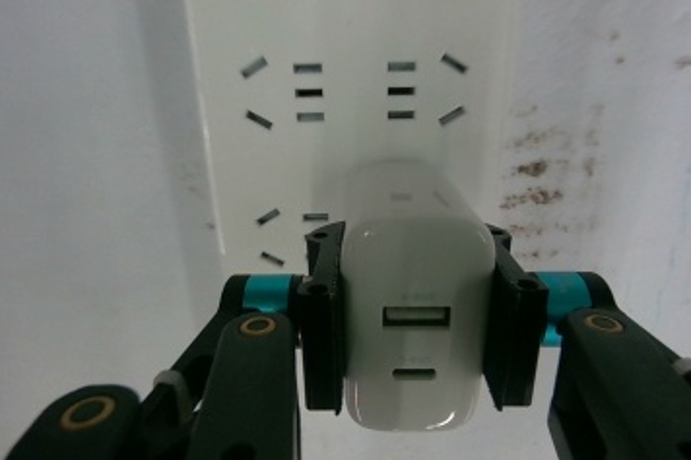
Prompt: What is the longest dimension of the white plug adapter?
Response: 6.7cm

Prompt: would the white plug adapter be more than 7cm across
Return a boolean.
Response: false

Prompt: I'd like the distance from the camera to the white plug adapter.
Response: 7.9cm

